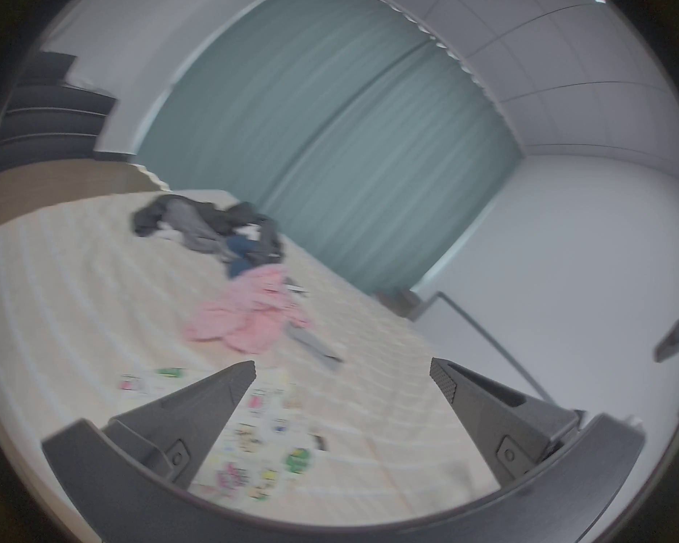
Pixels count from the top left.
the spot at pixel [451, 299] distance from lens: 154 cm.
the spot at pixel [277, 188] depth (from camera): 143 cm.
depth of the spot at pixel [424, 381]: 82 cm.
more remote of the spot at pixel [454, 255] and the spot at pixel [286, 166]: The spot at pixel [454, 255].
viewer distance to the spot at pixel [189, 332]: 31 cm.
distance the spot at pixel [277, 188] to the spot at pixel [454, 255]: 187 cm.
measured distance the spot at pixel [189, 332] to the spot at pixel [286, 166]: 145 cm.
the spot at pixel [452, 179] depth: 152 cm.
